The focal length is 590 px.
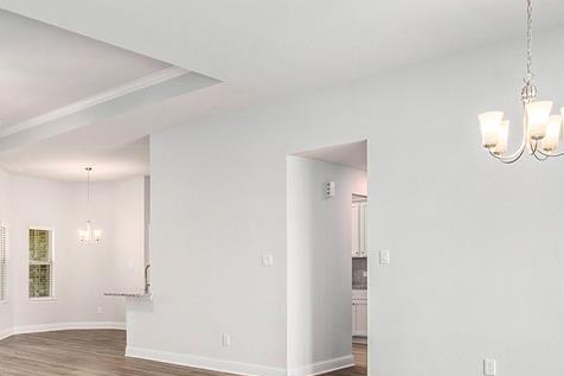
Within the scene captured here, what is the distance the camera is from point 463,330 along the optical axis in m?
5.44

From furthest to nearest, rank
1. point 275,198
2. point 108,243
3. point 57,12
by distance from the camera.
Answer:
1. point 108,243
2. point 275,198
3. point 57,12

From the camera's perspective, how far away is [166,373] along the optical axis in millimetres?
6607

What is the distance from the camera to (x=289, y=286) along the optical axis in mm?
6464

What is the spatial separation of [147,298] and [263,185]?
2278 millimetres

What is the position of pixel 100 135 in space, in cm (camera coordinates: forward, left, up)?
(777, 243, 71)

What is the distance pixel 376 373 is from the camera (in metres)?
5.82

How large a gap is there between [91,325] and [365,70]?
321 inches

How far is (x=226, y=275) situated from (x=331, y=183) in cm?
165

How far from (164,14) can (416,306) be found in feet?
11.1

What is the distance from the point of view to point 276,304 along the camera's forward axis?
6.50 metres

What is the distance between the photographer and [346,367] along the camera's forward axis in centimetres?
737

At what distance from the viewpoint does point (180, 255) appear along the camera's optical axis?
738 centimetres

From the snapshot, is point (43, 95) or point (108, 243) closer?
point (43, 95)

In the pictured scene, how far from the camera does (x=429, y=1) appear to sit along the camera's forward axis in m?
4.66

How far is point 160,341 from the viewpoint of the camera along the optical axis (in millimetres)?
7452

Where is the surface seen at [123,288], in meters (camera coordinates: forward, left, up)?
(11.79, 3.26, -2.07)

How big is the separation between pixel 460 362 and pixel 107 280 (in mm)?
8213

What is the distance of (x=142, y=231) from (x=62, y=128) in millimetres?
4185

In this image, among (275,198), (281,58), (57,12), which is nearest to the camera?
(57,12)

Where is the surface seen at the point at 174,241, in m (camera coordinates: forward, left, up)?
(7.45, 1.37, -0.68)

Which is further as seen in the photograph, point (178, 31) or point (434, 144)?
point (434, 144)

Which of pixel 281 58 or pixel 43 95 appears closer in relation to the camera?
pixel 281 58
